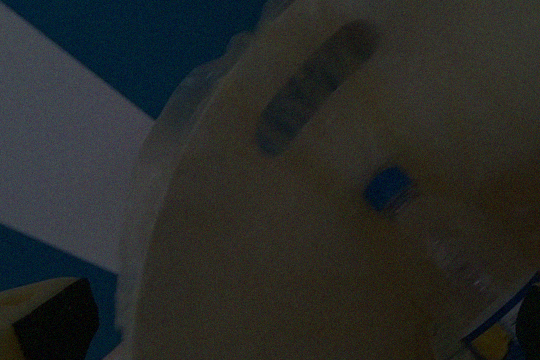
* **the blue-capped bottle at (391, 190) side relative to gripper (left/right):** right
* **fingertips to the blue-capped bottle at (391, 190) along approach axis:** 13.0 centimeters
